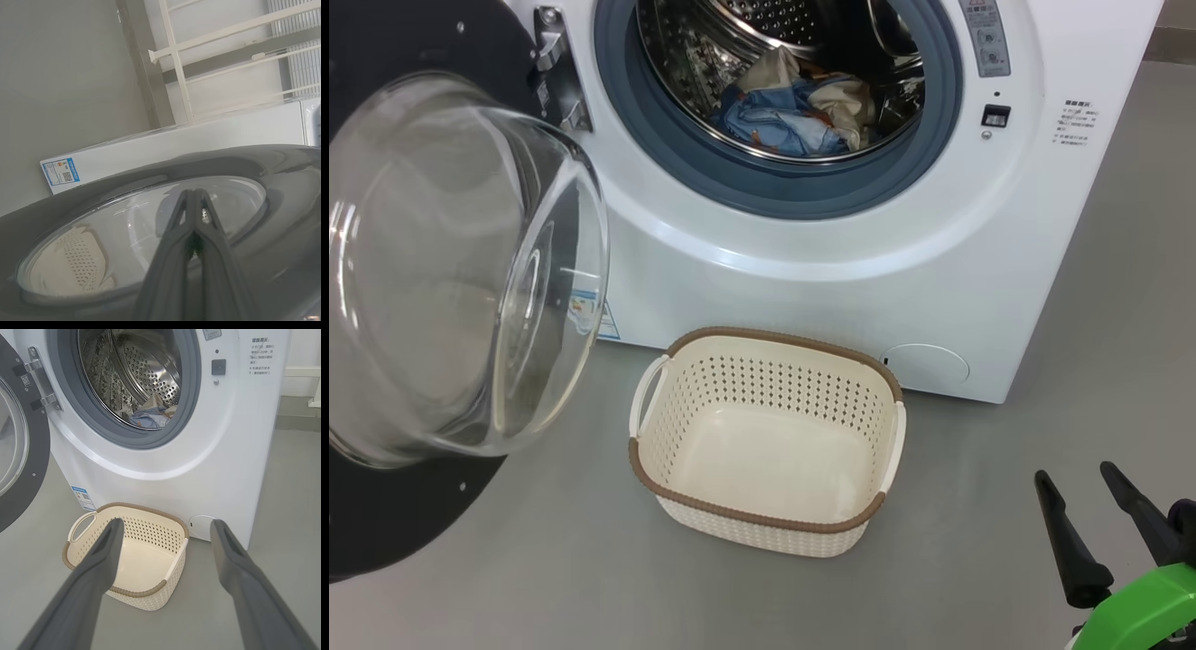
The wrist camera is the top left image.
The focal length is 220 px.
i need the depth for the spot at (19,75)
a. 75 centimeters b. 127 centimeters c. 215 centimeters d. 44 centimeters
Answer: a. 75 centimeters
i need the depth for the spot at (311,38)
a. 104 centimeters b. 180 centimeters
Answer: a. 104 centimeters
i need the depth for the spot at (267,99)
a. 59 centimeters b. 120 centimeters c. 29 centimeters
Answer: b. 120 centimeters
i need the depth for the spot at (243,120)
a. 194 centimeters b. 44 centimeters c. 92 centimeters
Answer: b. 44 centimeters
